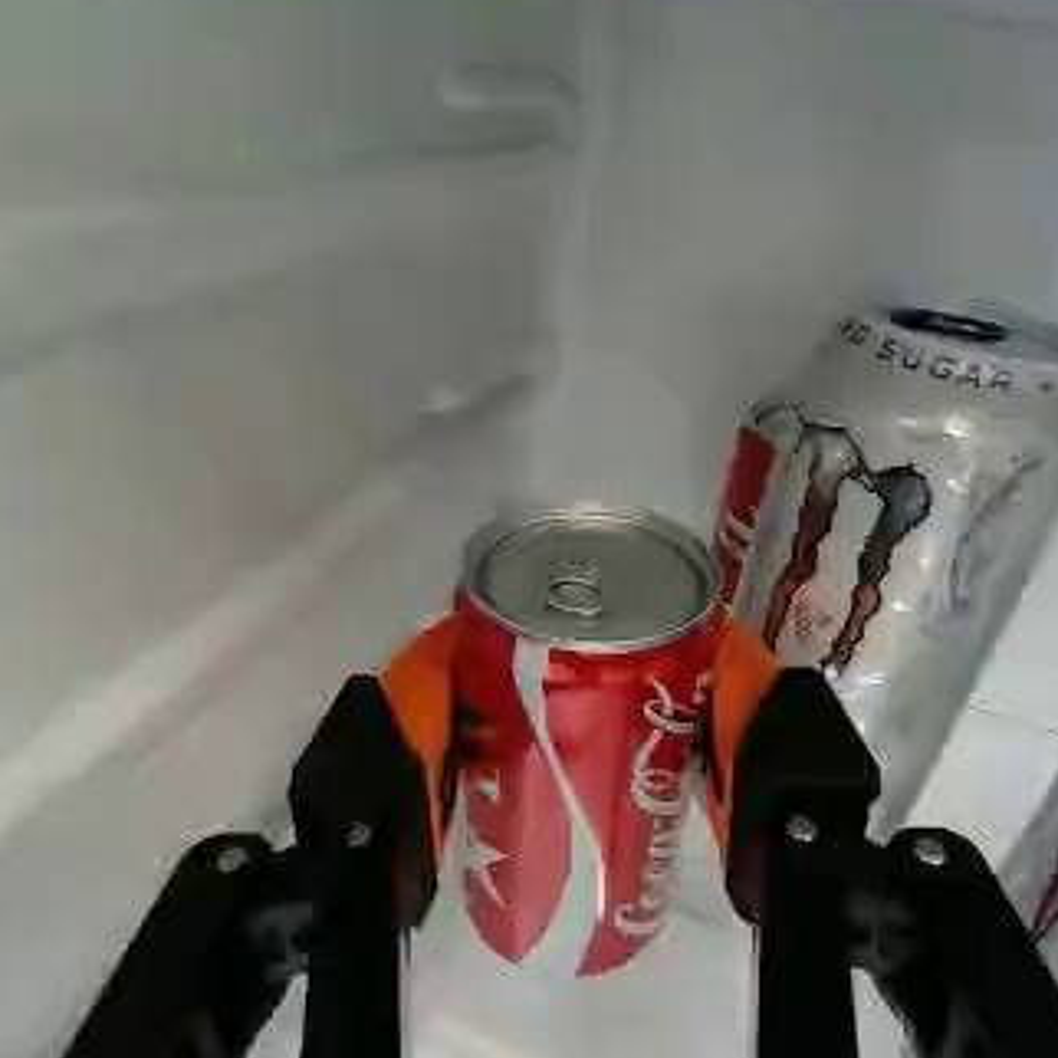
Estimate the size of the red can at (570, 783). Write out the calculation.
Physical span: about 10.8 cm
Edge pixels: (554, 971), (596, 507)
Apparent span = sqrt((596 - 554)^2 + (971 - 507)^2) = 466 px
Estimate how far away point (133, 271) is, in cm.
12.4
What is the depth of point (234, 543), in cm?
16.6
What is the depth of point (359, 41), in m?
0.161
